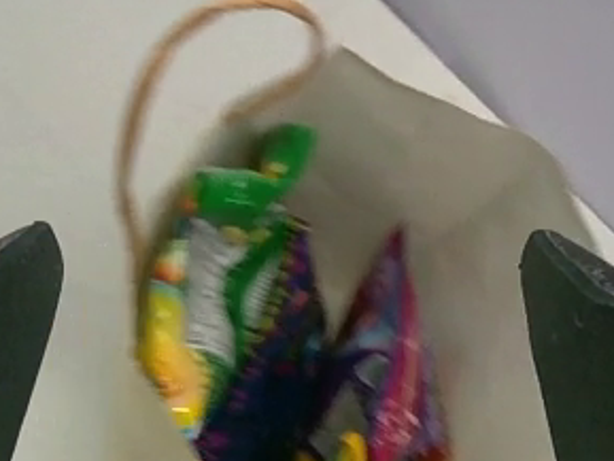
Prompt: Is the surface at column 232, row 164 out past 520 millimeters from the camera? Yes or no?
Response: No.

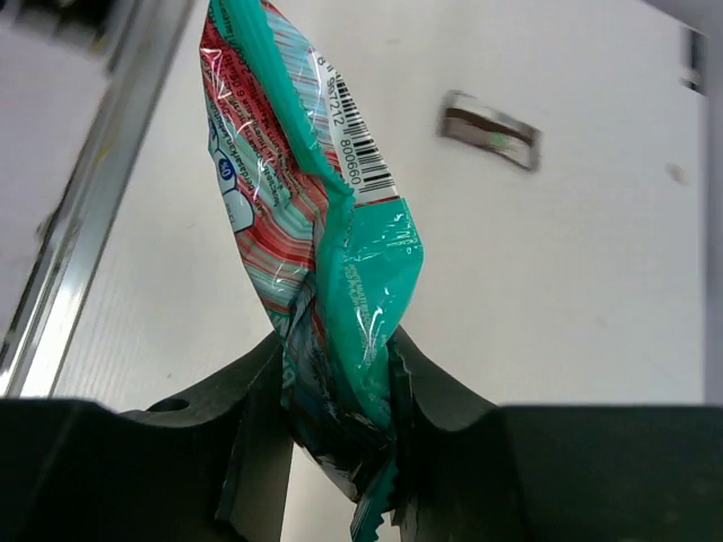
Prompt: Is the surface at column 246, row 463 out past 150 millimeters from the camera? Yes or no?
Response: No.

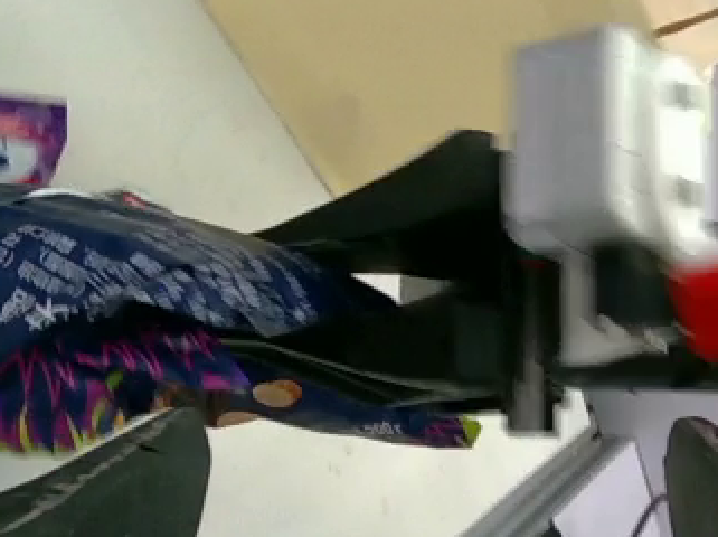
Prompt: Is the surface at column 468, row 104 out past 800 millimeters from the camera? Yes or no?
Response: No.

